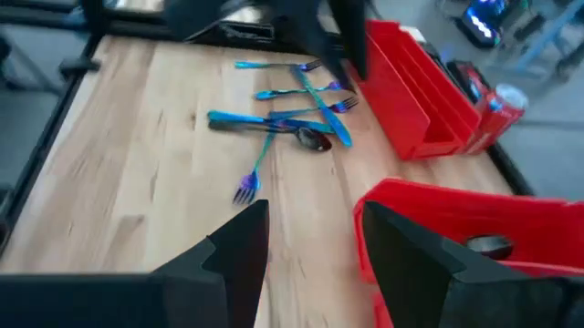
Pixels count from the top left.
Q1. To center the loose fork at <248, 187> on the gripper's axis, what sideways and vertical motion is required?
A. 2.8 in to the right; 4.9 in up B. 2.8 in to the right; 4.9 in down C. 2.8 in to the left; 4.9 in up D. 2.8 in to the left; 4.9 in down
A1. D

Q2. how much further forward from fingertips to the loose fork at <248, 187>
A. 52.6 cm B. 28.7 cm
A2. B

